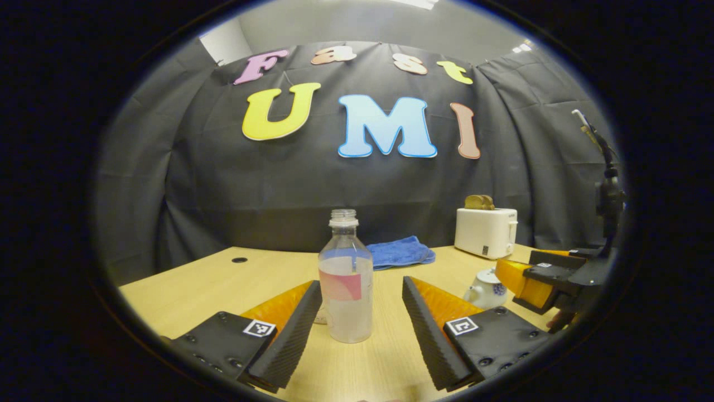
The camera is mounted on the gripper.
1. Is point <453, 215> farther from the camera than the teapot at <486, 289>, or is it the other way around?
Point <453, 215>
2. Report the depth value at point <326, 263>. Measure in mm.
180 millimeters
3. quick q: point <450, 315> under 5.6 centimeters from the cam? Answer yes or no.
No
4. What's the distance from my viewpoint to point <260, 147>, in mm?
612 millimeters
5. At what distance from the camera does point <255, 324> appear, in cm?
6.0 centimeters
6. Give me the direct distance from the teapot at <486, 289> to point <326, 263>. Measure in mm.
261 millimeters
